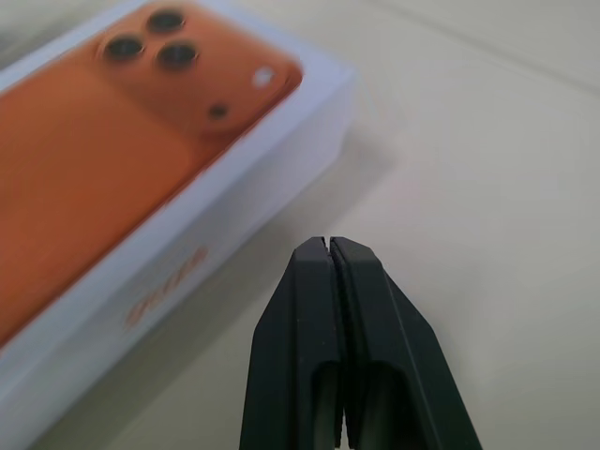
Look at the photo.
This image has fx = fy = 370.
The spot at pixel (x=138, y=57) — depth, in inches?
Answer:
5.4 inches
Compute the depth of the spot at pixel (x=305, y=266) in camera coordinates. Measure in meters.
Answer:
0.075 meters
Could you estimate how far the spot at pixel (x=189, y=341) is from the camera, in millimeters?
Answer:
120 millimeters
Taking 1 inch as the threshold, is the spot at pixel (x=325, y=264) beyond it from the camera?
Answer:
yes
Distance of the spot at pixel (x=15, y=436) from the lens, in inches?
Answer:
4.0 inches
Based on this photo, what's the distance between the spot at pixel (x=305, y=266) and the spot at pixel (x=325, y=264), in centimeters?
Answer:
0.4 centimeters
